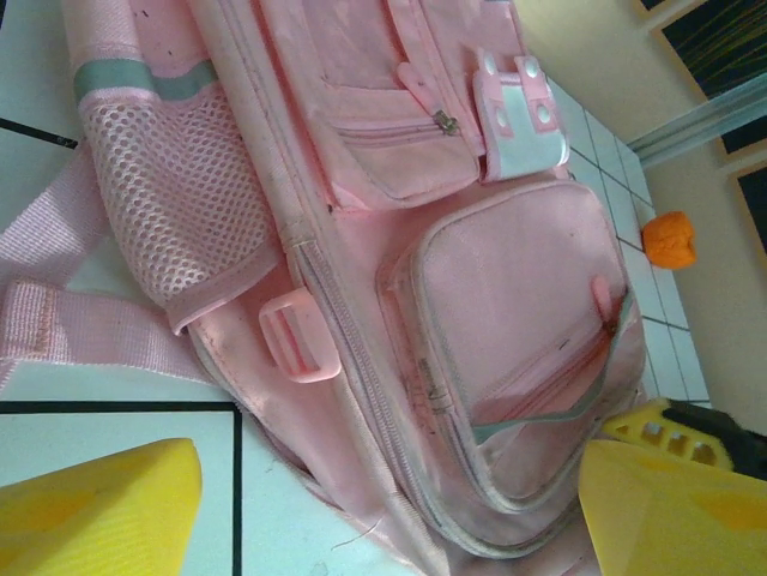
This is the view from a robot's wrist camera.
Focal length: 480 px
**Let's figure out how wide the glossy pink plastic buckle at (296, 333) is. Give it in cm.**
Close to 2.4 centimetres.

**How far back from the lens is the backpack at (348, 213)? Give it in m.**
The camera is 0.203 metres from the backpack at (348, 213).

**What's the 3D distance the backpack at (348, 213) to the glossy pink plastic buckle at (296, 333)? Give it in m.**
I get 0.061 metres.

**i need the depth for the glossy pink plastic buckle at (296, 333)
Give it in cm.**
Somewhere near 16.9 centimetres.

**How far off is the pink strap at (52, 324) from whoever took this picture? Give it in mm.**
Maybe 161 millimetres.

